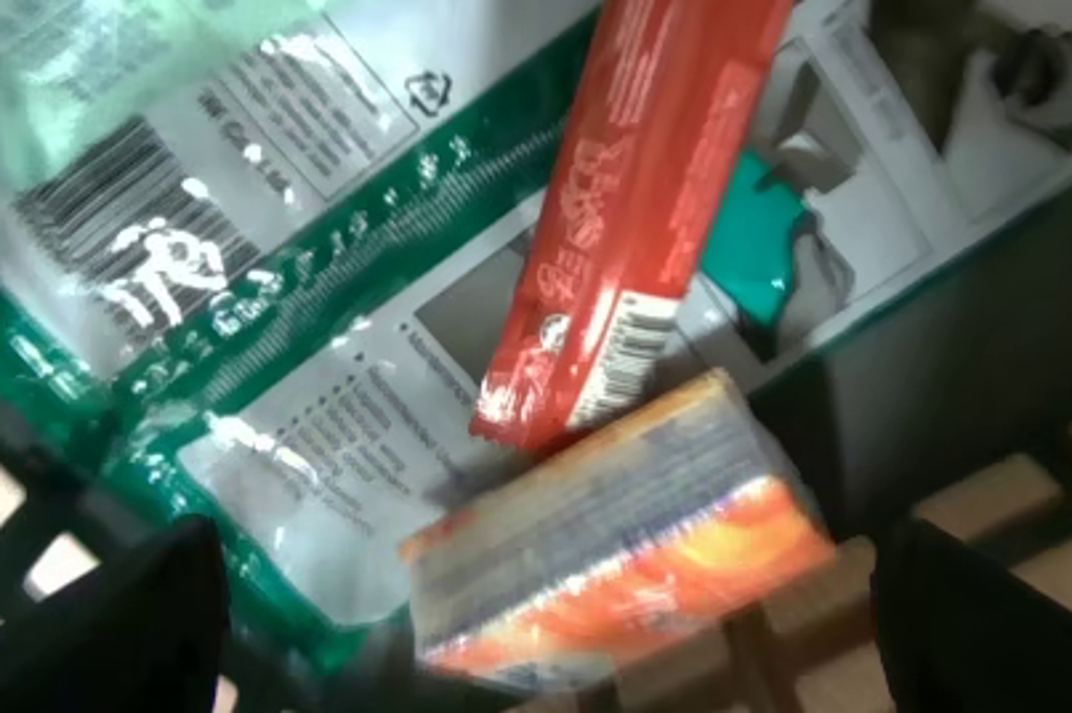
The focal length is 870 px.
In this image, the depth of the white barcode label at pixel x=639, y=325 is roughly 6 in.
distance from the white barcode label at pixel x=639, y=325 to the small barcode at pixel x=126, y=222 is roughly 4 in
